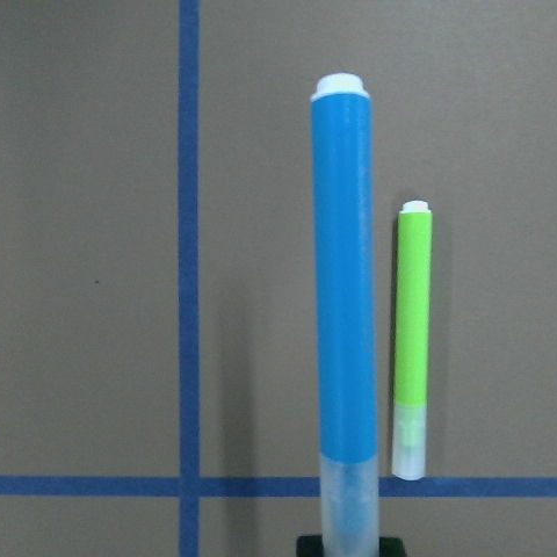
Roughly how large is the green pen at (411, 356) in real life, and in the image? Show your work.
True size ≈ 13.2 cm
Edges: (408, 479), (415, 201)
Size in pixels = √((415 - 408)² + (479 - 201)²) = 278 px
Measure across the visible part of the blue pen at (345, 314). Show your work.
True size ≈ 1.3 cm
Edges: (318, 315), (373, 314)
Size in pixels = √((373 - 318)² + (315 - 314)²) = 55 px
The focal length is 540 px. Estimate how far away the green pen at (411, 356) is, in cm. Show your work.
Depth = focal length · true size / size in pixels = 540 · 13.2 / 278 = 25.6 cm
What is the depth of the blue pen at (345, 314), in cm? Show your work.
Depth = focal length · true size / size in pixels = 540 · 1.3 / 55 = 12.8 cm
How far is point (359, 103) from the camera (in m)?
0.122
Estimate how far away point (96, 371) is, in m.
0.266
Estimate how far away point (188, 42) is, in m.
0.266
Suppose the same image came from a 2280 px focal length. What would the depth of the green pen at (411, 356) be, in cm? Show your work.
Depth = focal length · true size / size in pixels = 2280 · 13.2 / 278 = 108.3 cm
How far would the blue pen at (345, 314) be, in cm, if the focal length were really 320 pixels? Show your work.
Depth = focal length · true size / size in pixels = 320 · 1.3 / 55 = 7.6 cm
